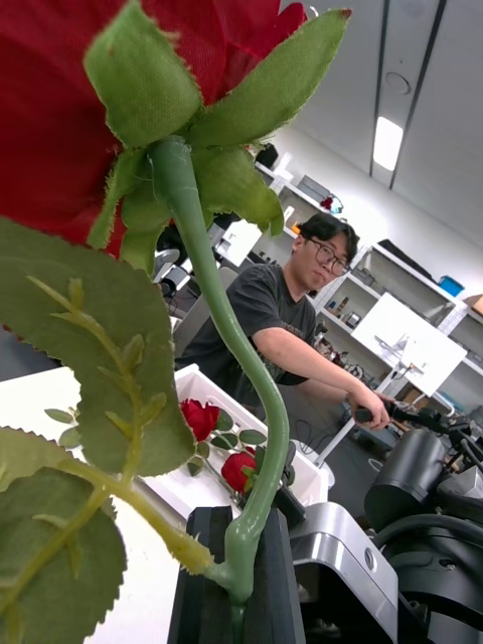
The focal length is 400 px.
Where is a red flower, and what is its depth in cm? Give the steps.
Location: (231, 470)
Endpoints: (230, 484), (246, 454)
Size in pixels = √((246 − 230)² + (484 − 454)²) = 34 px
Real size ≈ 6.1 cm
Distance from the camera = focal length × real size / size in pixels = 400 × 6.1 / 34 = 71.8 cm
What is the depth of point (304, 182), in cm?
575.5
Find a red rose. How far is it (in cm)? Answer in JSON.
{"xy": [201, 421], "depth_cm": 74.6}
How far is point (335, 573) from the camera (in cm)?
11.4
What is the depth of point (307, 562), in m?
0.12
